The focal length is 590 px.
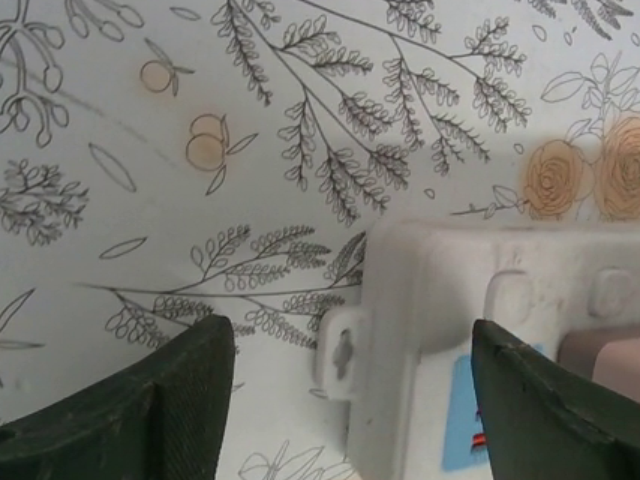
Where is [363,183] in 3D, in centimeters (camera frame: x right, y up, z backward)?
(1.2, 1.6, -16.6)

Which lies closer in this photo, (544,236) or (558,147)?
(544,236)

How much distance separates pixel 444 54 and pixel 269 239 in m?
0.075

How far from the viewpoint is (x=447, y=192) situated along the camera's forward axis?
0.180 m

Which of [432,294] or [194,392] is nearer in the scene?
[194,392]

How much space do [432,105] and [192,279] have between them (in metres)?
0.085

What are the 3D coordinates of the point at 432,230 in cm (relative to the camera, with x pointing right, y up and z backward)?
(2.9, 0.2, -14.9)

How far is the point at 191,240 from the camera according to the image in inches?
5.77

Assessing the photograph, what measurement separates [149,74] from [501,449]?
11.1 cm

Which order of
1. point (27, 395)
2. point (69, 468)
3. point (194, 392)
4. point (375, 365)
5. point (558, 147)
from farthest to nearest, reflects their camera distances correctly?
1. point (558, 147)
2. point (375, 365)
3. point (27, 395)
4. point (194, 392)
5. point (69, 468)

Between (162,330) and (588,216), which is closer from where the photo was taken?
(162,330)

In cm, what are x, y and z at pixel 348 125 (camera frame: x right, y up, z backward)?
(0.8, 3.1, -16.0)

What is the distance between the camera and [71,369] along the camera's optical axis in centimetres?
13.9

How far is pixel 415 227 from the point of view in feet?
0.504

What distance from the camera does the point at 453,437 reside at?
0.511 feet

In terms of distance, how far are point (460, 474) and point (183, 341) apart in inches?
3.50

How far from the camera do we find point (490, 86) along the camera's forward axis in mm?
180

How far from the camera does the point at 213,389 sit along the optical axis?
127 mm

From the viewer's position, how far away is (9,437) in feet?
0.242

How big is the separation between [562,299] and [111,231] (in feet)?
0.398

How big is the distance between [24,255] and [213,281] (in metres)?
0.043

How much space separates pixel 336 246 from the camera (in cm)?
16.5

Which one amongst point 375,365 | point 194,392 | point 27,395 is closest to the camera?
point 194,392
